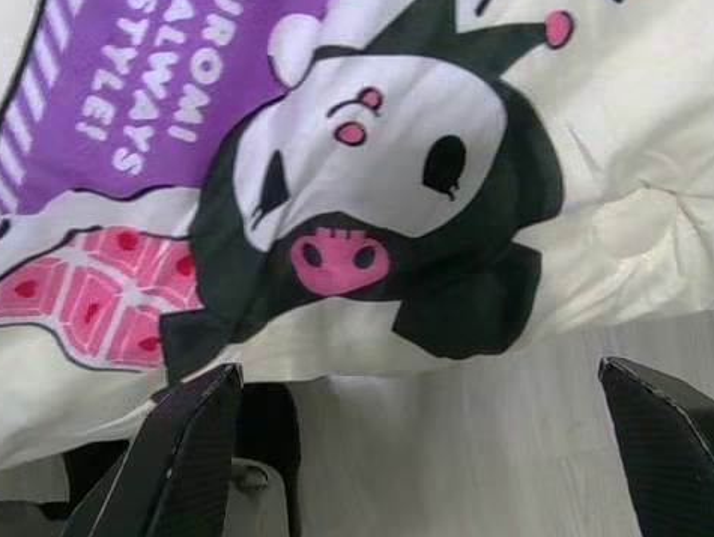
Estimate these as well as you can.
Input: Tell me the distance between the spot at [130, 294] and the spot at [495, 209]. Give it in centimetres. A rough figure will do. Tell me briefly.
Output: About 13 centimeters.
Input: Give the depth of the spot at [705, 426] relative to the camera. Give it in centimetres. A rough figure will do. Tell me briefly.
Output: About 8 centimeters from the camera.
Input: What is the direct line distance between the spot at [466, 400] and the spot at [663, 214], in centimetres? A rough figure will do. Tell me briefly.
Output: 42 centimeters or so.
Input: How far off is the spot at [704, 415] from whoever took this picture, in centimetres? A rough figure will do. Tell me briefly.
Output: Maybe 8 centimeters.
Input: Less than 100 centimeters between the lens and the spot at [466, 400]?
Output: yes
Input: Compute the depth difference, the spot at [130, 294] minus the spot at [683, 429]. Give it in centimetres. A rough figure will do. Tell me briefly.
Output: I'd say 13 centimeters.
